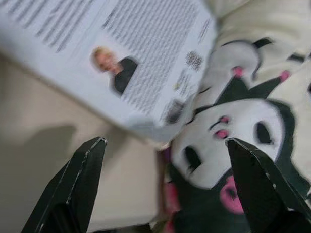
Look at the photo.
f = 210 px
the quilt @ (236, 115) vs point (75, 206) farther:
The quilt @ (236, 115).
measured depth of point (184, 190):
19.3 cm.
camera depth of point (197, 96):
19.0 cm.
nearer to lens (point (166, 16) / point (173, 145)):
Point (166, 16).
point (243, 74) depth estimate:
18.0 cm.
range to point (186, 47):
18.4 cm.
